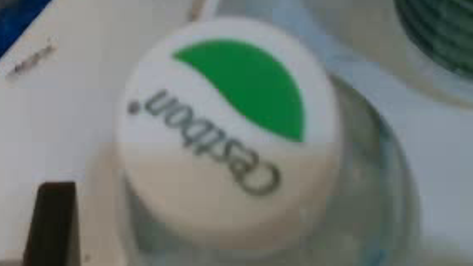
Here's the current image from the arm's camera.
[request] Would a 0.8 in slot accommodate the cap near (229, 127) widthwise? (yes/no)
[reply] No.
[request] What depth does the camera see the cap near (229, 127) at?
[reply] 14.1 cm.
